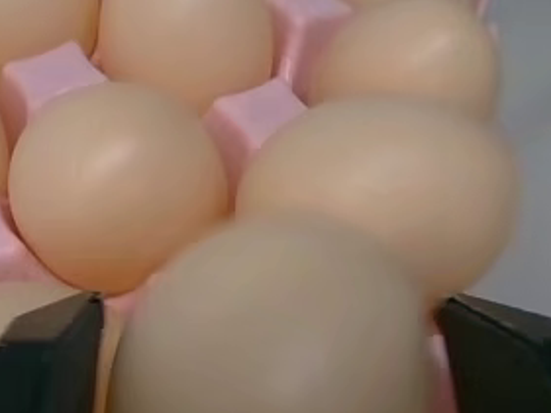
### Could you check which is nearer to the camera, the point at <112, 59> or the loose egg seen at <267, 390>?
Closer: the loose egg seen at <267, 390>

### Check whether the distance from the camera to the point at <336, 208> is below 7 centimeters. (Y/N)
N.

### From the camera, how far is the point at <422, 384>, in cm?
Its depth is about 9.6 centimeters.

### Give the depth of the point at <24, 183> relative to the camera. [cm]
Depth: 12.4 centimeters.

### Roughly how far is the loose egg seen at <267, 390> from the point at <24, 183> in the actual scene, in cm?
That's roughly 6.2 centimeters.

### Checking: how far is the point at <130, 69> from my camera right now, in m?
Roughly 0.158 meters from the viewpoint.

